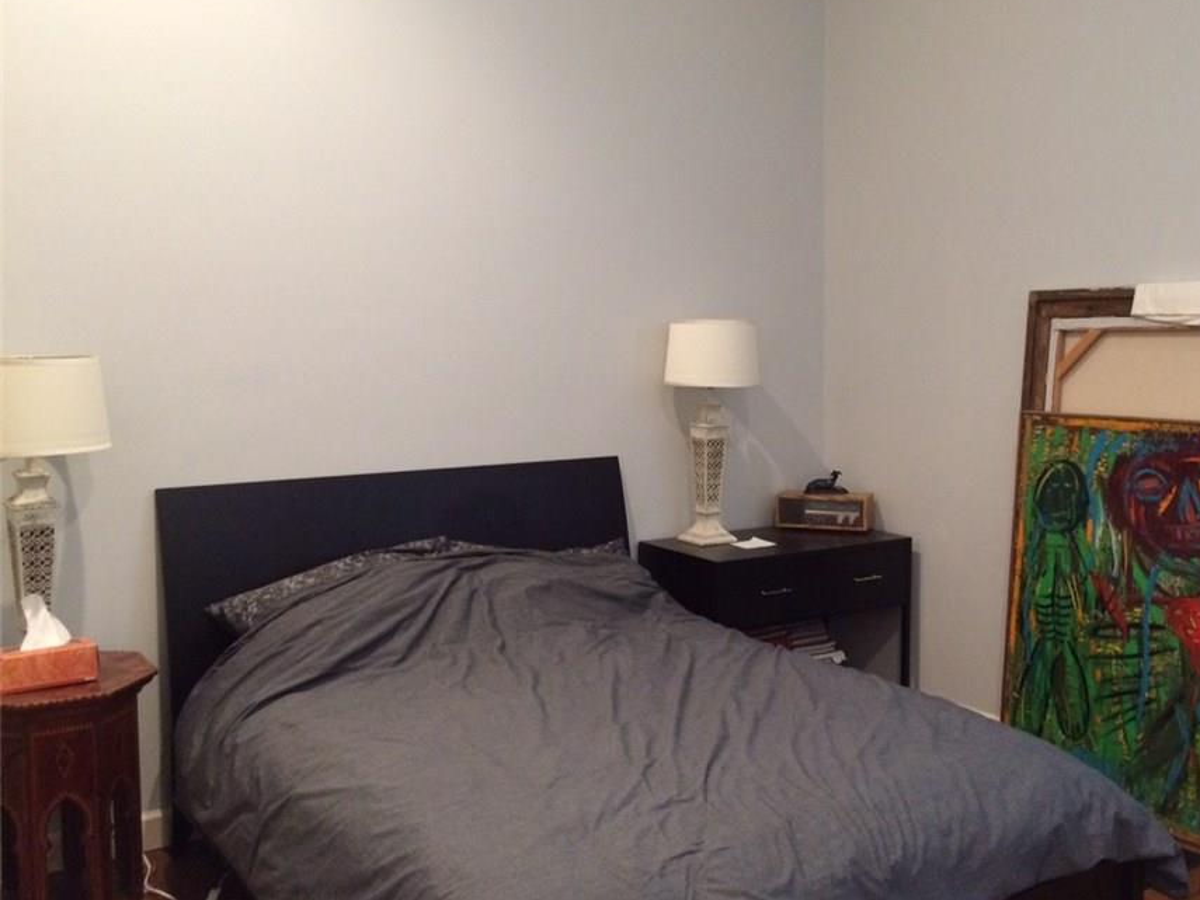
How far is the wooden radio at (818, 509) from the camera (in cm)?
482.1
